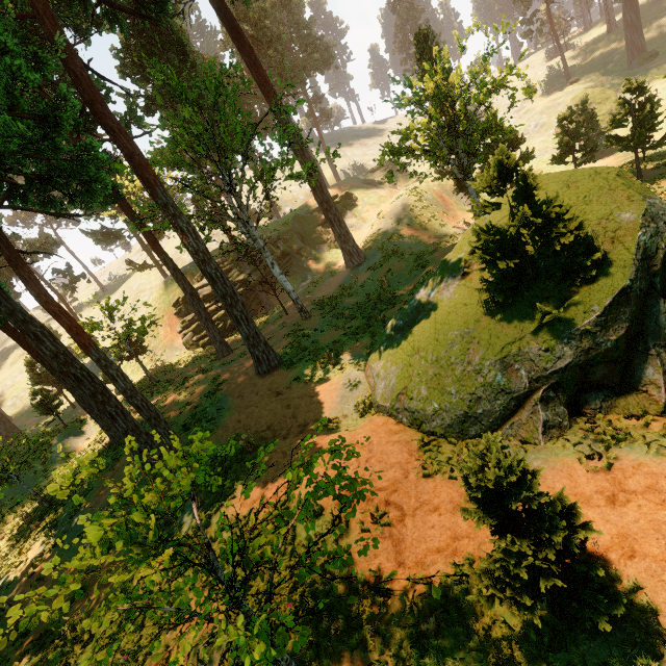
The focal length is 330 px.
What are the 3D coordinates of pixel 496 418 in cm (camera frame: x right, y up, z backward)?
(436, -229, -887)

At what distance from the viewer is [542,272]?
919 centimetres

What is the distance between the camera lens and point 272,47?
4553 centimetres

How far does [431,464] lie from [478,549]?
2.52 metres

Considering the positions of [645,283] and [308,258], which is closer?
[645,283]

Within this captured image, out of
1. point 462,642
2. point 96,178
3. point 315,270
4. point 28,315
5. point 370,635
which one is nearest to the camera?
point 462,642

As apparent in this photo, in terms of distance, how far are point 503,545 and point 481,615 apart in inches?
105

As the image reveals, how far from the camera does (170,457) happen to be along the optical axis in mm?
4906

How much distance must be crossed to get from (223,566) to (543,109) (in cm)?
6055

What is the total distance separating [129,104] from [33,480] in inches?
1129

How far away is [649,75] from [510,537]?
201ft

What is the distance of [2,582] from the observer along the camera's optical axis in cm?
1427

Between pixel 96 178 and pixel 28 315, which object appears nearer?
pixel 96 178

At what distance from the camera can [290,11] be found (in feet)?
178

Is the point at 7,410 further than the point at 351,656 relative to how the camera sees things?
Yes

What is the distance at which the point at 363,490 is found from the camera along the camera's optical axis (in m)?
5.22

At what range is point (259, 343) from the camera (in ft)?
60.2

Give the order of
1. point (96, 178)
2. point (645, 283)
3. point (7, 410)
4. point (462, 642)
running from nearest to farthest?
point (462, 642), point (645, 283), point (96, 178), point (7, 410)

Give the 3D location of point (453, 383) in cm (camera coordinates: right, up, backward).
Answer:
(348, -146, -963)

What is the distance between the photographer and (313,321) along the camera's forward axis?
902 inches

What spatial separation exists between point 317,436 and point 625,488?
27.2ft

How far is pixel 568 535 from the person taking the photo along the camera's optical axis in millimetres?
4375

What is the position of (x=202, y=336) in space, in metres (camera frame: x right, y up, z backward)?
(-13.38, -0.37, -34.12)
